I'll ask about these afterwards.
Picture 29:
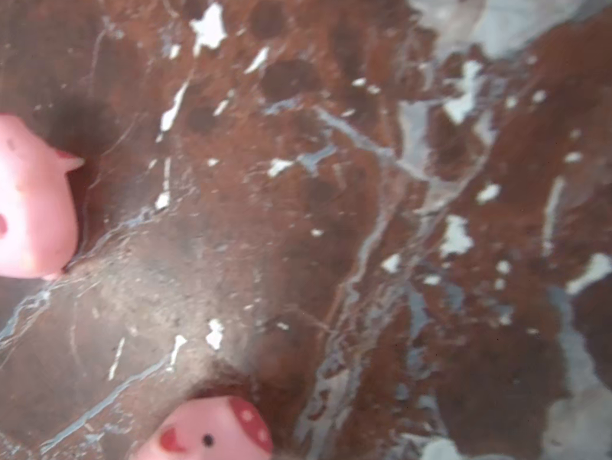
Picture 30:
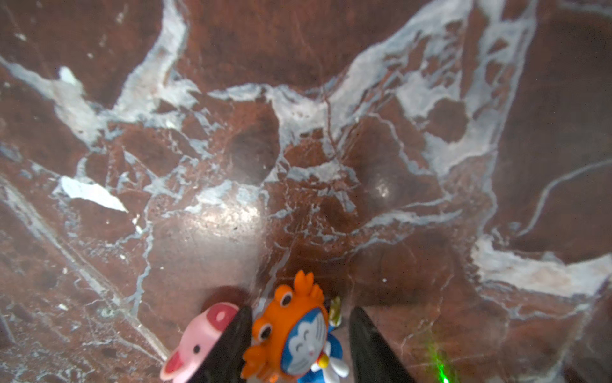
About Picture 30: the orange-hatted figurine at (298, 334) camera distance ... 8.0 cm.
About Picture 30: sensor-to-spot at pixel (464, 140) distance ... 7.3 cm.
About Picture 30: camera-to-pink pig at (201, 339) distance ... 9.1 cm.
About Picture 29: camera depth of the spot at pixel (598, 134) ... 11.1 cm.
